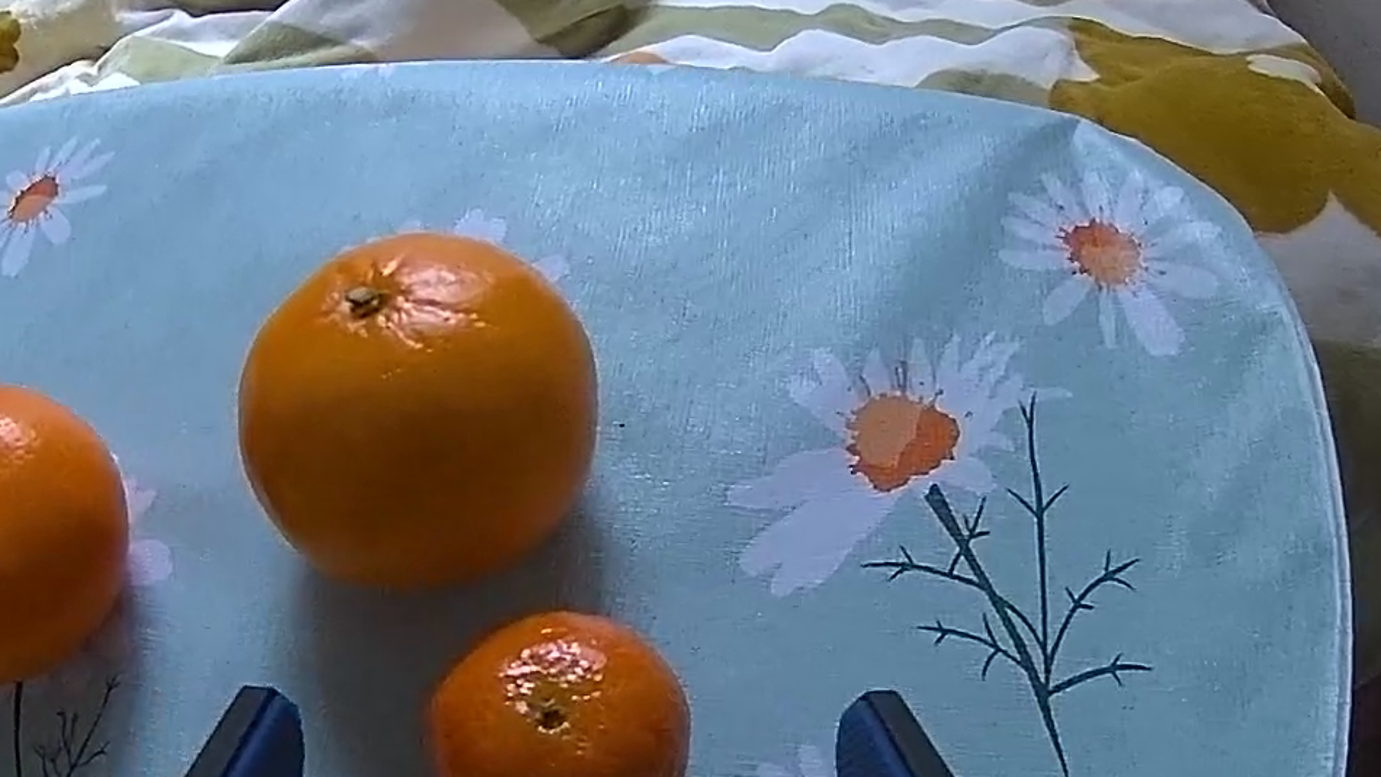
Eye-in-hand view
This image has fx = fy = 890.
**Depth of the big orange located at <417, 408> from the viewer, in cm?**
12.0 cm.

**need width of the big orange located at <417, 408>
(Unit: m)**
0.055 m.

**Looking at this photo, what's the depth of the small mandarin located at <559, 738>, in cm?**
11.1 cm.

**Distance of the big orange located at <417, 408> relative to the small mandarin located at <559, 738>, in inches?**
1.9 in.

